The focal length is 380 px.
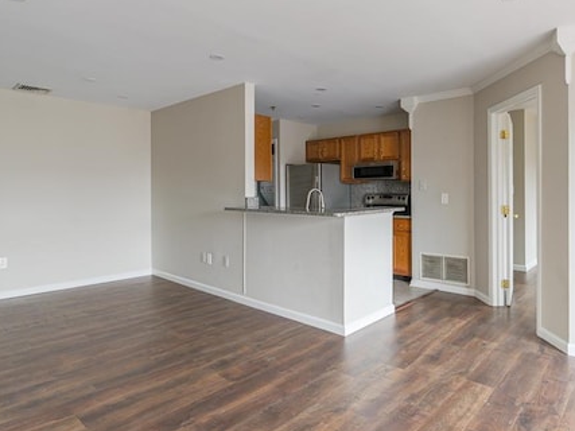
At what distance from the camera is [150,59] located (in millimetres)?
3572

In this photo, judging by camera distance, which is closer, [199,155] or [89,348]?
[89,348]

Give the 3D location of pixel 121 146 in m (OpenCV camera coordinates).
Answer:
(-2.37, -1.03, 5.77)

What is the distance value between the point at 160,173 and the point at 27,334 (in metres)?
2.69

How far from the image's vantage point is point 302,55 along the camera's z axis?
10.9 ft

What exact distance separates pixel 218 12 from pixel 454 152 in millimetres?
3182

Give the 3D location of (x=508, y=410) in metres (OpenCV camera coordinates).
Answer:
(1.30, 1.14, 2.13)

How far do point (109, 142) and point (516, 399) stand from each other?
5657 millimetres

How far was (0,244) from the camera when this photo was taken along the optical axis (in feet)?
16.5

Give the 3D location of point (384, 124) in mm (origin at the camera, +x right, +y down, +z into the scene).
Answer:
(1599, -1492, 5902)

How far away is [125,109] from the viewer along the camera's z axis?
5.76 m

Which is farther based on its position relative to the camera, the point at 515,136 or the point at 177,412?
the point at 515,136

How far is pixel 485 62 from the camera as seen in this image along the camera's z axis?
3.29m

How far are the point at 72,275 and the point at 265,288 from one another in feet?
9.74

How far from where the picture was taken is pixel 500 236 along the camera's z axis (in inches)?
152

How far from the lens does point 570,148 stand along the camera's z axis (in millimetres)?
2632

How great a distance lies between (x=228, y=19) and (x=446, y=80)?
252 centimetres

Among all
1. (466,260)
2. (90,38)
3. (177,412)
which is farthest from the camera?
(466,260)

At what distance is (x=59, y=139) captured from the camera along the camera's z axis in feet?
17.4

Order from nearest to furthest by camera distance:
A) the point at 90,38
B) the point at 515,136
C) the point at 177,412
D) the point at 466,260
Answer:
the point at 177,412 < the point at 90,38 < the point at 466,260 < the point at 515,136

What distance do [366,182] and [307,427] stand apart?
4.48 meters

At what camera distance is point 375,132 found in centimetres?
585

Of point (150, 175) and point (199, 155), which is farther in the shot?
point (150, 175)
